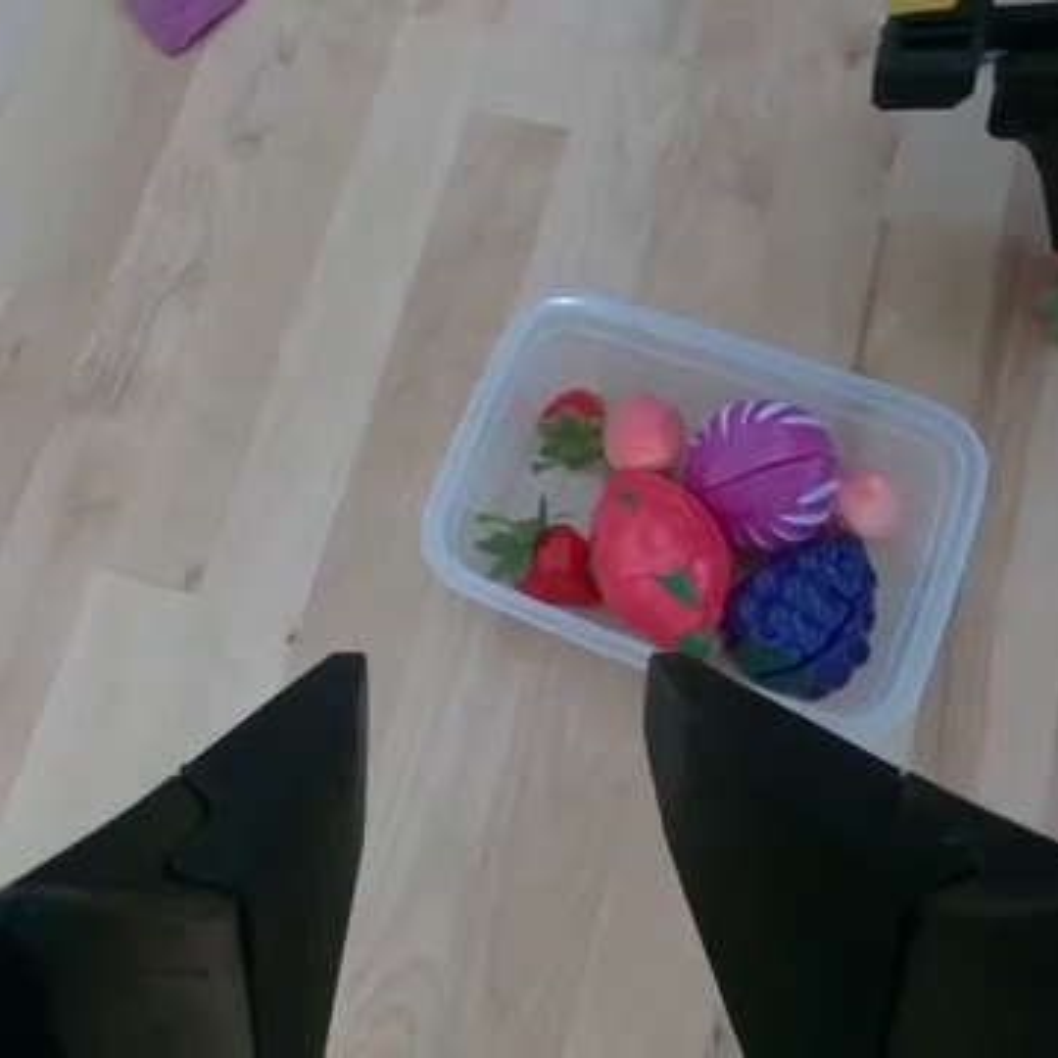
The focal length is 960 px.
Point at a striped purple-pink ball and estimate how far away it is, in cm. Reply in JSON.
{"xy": [762, 456], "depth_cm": 32.9}
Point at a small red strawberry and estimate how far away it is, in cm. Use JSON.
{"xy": [574, 412], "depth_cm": 37.8}
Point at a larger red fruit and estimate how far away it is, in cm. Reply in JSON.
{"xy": [659, 548], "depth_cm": 32.2}
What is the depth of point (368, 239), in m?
0.429
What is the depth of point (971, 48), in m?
0.313
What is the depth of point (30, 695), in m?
0.391
